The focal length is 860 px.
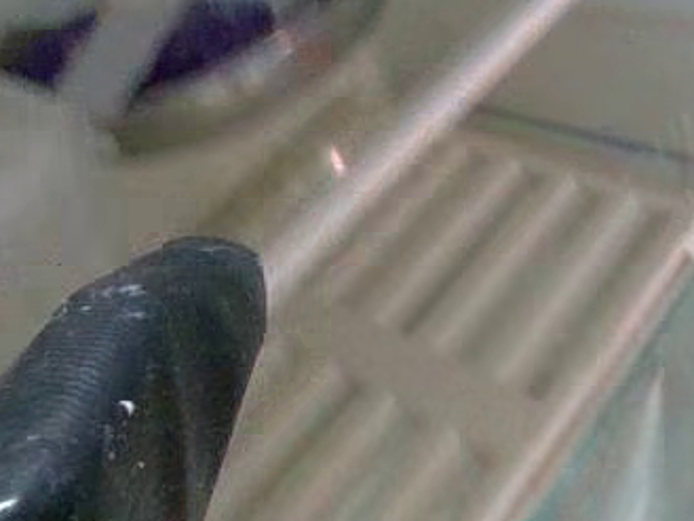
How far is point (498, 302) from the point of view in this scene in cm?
39.3

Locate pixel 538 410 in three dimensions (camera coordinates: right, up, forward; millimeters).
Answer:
(79, -62, 350)

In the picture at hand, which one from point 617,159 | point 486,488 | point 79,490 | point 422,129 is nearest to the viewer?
point 79,490

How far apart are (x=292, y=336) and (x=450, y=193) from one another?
4.39 inches

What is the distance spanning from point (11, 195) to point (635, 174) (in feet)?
1.03

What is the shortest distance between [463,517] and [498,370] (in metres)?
0.07

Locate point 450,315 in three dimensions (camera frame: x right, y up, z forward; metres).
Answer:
(0.048, -0.025, 0.398)

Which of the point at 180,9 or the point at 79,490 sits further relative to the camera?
the point at 180,9

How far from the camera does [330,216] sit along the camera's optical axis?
231 mm

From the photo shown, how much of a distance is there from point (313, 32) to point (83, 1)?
0.11 metres

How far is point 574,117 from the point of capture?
1.546 feet

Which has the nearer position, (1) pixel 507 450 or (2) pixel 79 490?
(2) pixel 79 490

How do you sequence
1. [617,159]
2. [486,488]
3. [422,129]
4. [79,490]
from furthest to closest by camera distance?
[617,159], [486,488], [422,129], [79,490]

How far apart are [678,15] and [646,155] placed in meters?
0.08

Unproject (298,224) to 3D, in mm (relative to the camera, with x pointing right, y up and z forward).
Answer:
(-12, 10, 232)

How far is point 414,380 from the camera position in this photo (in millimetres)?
381

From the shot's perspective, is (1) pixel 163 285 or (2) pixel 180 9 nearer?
(1) pixel 163 285

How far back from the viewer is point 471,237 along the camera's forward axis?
0.43 m

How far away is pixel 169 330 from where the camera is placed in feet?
0.26

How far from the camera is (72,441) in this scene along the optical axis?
0.211 feet

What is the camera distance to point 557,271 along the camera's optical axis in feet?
1.29

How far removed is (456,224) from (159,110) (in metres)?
0.22

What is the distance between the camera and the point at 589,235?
0.40m
